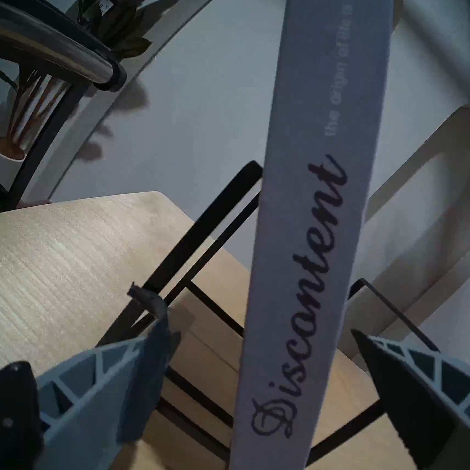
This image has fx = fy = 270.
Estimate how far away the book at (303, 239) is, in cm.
7.8
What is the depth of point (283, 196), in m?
0.073
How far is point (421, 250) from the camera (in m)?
1.578
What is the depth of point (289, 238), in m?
0.076
